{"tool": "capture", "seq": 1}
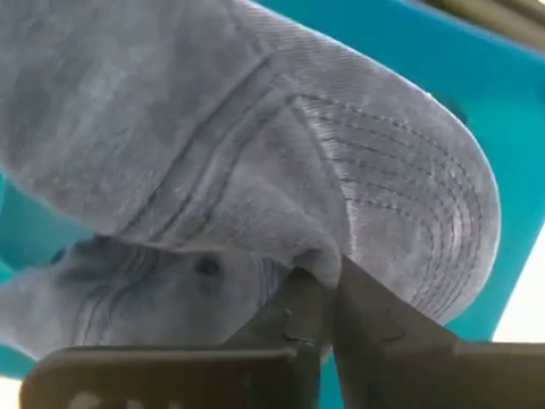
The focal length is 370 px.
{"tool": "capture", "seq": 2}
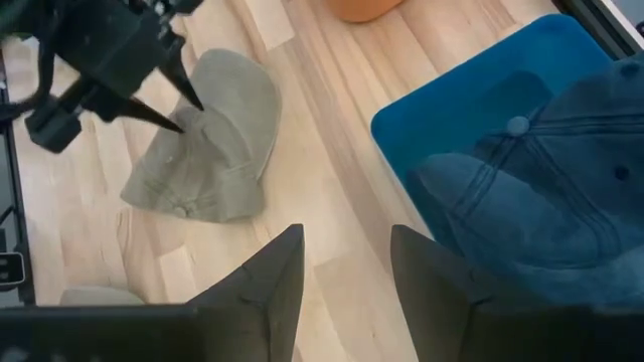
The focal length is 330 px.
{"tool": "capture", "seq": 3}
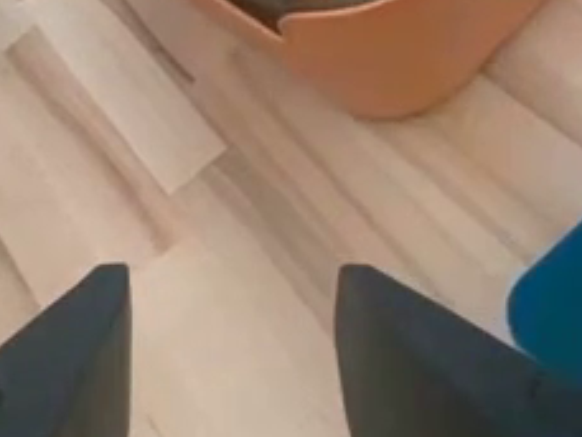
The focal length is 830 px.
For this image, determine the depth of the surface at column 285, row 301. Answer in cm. Approximately 40.5 cm.
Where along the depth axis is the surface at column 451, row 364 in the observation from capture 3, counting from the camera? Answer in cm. Close to 8.1 cm.
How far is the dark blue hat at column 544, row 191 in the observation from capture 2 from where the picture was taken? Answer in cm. Roughly 23.3 cm from the viewpoint.
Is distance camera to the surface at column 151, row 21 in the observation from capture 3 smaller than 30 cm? no
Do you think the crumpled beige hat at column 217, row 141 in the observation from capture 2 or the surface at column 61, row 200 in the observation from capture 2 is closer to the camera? The crumpled beige hat at column 217, row 141 in the observation from capture 2, I think.
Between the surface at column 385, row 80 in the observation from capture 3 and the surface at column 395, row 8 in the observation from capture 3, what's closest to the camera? The surface at column 395, row 8 in the observation from capture 3.
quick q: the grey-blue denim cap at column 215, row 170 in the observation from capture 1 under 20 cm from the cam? yes
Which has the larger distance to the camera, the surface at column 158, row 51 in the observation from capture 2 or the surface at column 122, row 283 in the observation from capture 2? The surface at column 122, row 283 in the observation from capture 2 is further away.
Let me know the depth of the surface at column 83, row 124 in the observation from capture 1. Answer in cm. It's 11.0 cm away.
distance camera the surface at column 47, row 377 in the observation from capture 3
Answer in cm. Around 7.1 cm.
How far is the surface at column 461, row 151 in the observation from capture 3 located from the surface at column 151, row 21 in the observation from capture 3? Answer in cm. approx 21.1 cm
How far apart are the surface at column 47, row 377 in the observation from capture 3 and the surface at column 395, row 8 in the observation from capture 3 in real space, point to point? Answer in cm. Estimated: 28.2 cm.
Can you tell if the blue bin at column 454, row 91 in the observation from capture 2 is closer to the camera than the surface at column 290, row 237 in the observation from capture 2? no
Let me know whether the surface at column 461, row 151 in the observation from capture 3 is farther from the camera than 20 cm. yes
